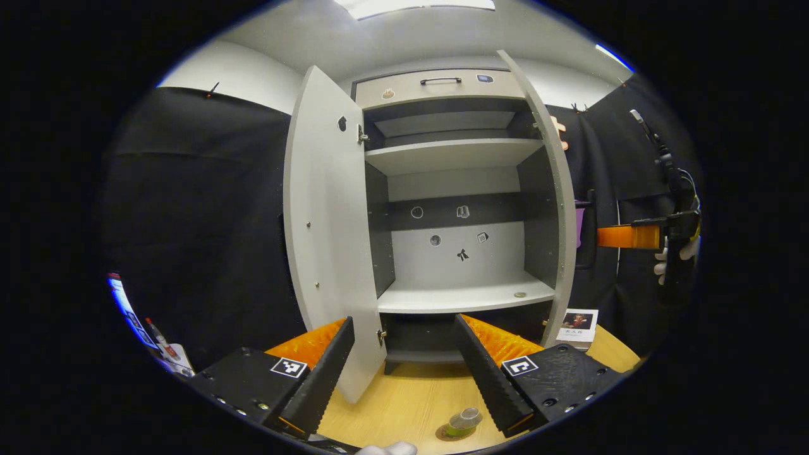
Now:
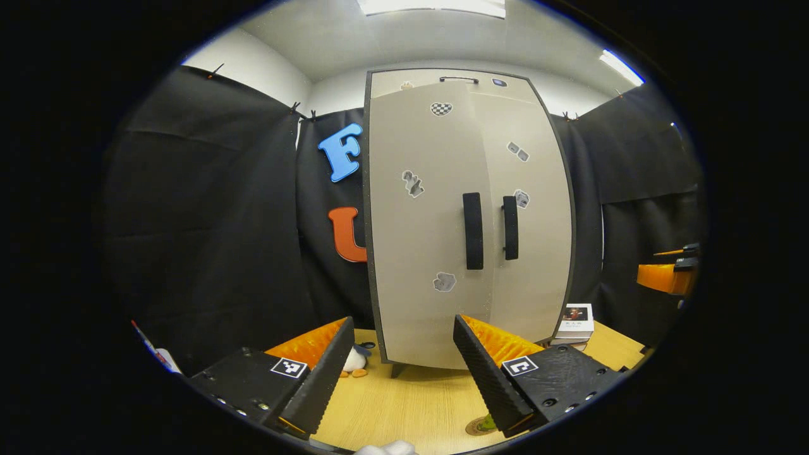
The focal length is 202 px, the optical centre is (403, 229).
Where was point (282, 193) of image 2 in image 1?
hidden
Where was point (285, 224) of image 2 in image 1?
hidden
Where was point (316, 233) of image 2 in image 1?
hidden
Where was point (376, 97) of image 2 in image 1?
[361, 107]
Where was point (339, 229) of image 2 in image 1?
hidden
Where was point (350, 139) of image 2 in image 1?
hidden
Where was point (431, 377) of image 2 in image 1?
[423, 377]
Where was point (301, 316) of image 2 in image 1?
hidden
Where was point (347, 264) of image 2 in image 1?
hidden
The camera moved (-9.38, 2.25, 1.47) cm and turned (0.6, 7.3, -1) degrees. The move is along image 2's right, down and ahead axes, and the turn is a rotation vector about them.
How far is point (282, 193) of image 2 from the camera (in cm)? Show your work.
Match in image 1: hidden, so can't triangulate
Estimated depth ≈ 83.2 cm
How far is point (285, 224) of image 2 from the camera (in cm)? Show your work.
Match in image 1: hidden, so can't triangulate
Estimated depth ≈ 85.9 cm
